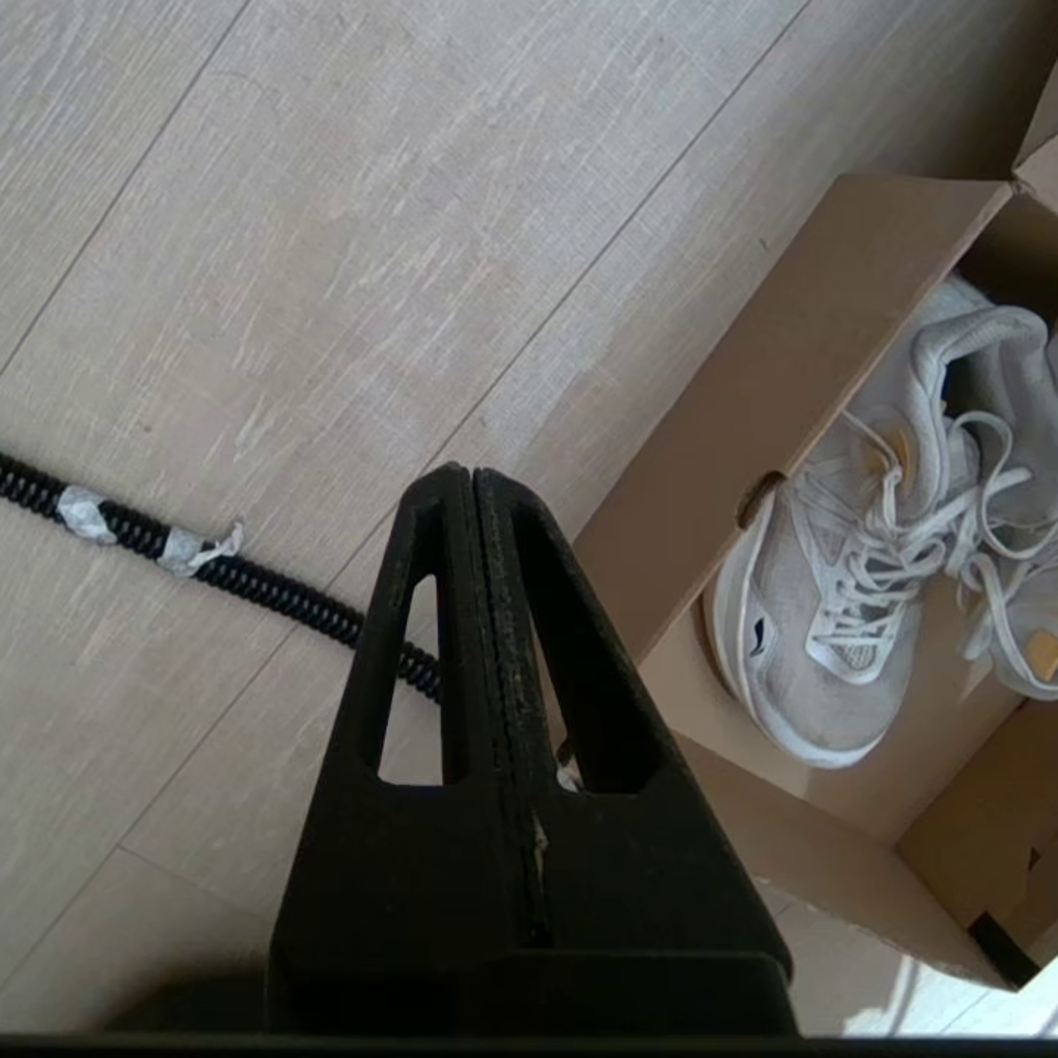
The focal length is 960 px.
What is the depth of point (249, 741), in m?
0.57
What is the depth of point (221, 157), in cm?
44.8
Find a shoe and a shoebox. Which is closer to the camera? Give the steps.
Shoe: pixel (879, 512), depth ≈ 43.9 cm
Shoebox: pixel (970, 842), depth ≈ 59.6 cm
Compare the depths: 43.9 < 59.6
Closer: shoe
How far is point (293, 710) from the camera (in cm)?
56.4
